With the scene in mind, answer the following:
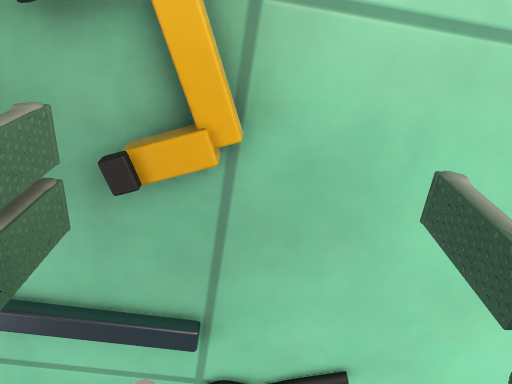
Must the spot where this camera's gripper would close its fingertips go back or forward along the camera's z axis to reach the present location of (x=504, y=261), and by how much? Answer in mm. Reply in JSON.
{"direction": "back", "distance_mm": 51}

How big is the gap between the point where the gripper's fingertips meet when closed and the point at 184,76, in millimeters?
66

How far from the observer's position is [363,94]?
0.22 meters

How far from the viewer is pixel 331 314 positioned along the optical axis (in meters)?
0.30

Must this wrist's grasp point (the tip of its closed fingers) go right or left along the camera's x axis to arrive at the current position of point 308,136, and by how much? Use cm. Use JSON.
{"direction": "right", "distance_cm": 3.5}

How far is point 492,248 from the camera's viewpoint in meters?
0.13

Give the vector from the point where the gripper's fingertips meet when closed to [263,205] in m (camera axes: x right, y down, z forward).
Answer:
(0.009, 0.012, 0.079)

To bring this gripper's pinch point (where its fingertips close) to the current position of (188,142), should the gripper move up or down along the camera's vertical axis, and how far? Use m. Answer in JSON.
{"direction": "up", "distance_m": 0.023}

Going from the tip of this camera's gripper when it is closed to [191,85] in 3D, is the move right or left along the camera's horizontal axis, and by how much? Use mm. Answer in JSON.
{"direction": "left", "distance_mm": 29}

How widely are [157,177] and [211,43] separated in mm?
77

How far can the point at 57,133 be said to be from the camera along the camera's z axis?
231 millimetres

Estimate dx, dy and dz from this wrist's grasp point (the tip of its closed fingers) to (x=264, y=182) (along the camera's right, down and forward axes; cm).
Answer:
(0.9, -0.2, 7.1)

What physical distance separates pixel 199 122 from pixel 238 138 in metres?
0.02

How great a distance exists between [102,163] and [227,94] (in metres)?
0.07

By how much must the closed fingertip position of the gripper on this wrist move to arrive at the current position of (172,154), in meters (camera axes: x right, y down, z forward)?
(-0.041, -0.017, 0.034)

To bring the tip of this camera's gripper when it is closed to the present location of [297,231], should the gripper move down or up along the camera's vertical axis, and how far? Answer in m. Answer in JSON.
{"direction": "down", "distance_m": 0.030}

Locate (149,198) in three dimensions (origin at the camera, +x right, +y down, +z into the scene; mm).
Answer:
(-69, 4, 251)

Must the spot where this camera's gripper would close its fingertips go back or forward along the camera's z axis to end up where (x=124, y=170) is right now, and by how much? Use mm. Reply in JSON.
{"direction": "forward", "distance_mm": 32}

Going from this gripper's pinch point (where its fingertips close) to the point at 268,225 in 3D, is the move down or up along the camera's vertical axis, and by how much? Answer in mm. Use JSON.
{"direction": "down", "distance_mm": 26}

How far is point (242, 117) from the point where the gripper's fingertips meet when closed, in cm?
6.6
